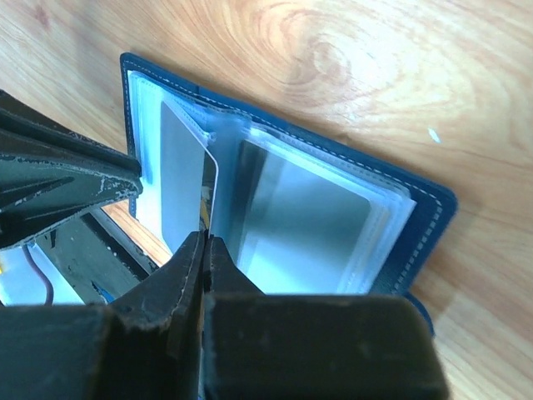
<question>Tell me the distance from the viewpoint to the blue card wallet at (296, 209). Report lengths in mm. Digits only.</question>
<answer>140</answer>
